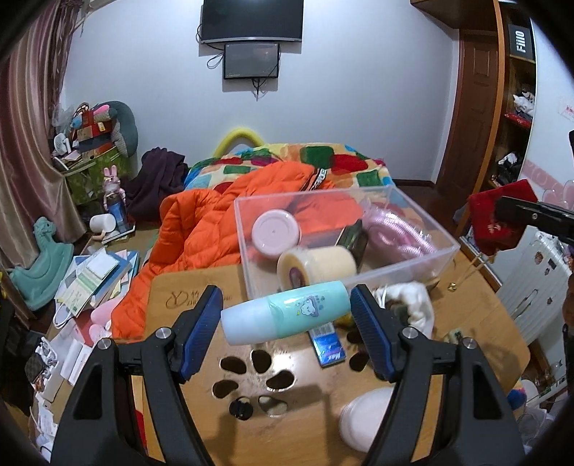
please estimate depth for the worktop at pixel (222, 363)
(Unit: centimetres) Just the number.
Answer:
18.6
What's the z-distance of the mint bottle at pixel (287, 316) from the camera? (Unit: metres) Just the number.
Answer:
0.107
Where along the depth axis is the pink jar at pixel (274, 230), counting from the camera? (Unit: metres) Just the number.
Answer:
0.272
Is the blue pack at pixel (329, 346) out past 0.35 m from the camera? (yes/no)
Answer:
no
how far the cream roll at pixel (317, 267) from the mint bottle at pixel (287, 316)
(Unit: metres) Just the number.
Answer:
0.099
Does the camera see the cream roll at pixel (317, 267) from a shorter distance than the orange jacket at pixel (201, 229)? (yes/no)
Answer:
yes
